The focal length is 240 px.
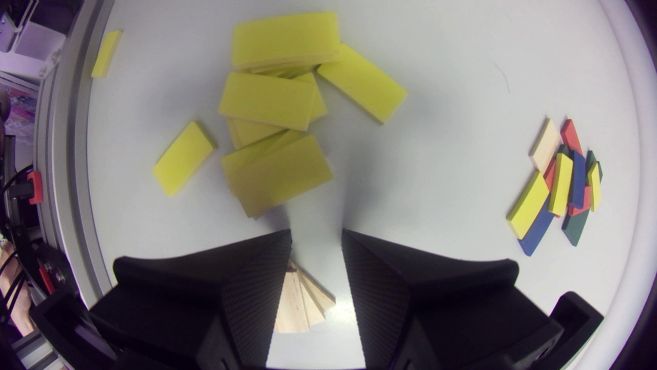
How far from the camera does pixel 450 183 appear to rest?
0.111 m

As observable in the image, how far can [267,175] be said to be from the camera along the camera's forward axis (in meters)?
0.101

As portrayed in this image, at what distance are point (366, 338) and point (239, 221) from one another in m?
0.087

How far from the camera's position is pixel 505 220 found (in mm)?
111

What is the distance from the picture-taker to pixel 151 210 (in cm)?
12.0

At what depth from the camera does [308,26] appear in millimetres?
83

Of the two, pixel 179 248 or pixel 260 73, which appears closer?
pixel 260 73

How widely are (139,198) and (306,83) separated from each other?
5.01 inches

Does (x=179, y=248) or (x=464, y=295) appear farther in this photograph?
(x=179, y=248)

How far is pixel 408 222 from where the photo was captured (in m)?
0.113

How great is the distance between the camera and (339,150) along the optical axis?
4.44 inches

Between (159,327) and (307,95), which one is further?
(307,95)

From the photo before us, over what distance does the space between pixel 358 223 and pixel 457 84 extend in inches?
3.74

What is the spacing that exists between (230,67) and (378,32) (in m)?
0.083

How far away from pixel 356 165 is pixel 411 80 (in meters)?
0.054

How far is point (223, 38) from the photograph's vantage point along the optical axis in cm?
11.2

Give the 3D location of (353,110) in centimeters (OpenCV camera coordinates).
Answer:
(1.7, -3.1, 11.1)

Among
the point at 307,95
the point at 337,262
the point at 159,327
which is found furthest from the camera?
the point at 337,262

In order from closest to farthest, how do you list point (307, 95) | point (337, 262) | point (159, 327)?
point (159, 327) → point (307, 95) → point (337, 262)

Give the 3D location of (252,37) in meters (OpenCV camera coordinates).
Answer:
(-0.028, -0.057, 0.084)

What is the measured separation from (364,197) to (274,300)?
6.7 centimetres

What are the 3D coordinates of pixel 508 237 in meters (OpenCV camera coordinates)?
(0.123, 0.041, 0.111)

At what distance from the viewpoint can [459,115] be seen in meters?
0.109
